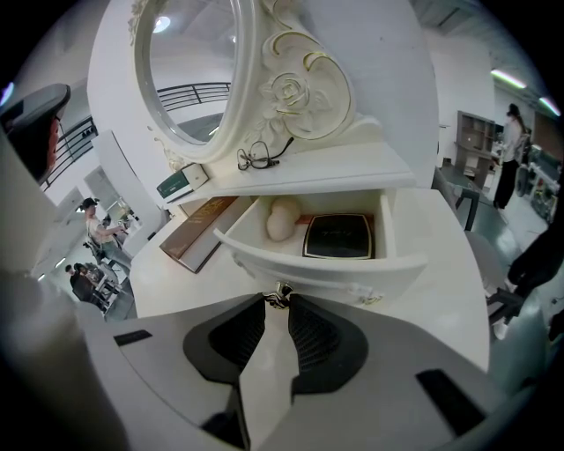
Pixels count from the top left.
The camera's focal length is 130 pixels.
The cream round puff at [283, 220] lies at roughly 0.191 meters from the camera.
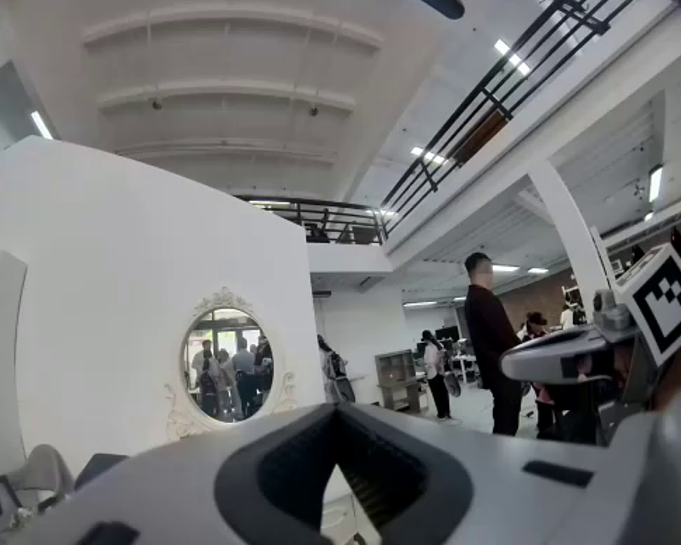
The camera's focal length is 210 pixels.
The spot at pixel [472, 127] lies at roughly 2.219 meters from the camera.
